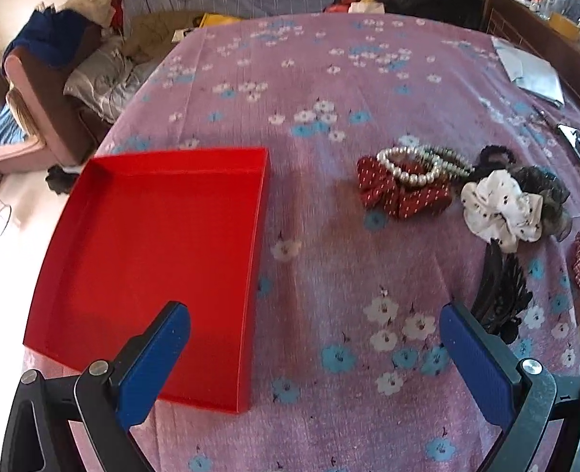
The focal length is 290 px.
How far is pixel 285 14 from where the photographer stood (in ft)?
4.003

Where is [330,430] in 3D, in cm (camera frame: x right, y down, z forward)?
(2.6, 14.4, 18.1)

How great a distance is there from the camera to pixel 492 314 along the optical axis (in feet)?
0.627

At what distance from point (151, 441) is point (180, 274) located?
0.155 meters

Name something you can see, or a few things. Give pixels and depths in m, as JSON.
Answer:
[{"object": "dotted red scrunchie", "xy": [394, 193], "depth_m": 0.250}, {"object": "red tray", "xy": [150, 243], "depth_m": 0.271}]

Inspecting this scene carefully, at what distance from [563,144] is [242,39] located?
2.081 feet

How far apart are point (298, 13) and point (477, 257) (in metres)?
1.537

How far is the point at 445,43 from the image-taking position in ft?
1.476

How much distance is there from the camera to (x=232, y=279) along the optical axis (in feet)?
0.811

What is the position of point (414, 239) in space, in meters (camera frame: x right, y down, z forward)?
(0.113, 0.004, 0.252)

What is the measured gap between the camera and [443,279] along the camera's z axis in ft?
0.755

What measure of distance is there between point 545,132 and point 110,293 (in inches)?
24.43

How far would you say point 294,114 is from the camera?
1.162ft

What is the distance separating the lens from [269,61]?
43.8 centimetres

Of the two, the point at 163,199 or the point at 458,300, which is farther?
the point at 163,199

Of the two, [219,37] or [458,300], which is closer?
[458,300]

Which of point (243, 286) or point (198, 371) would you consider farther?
point (243, 286)

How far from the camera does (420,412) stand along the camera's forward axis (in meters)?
0.179
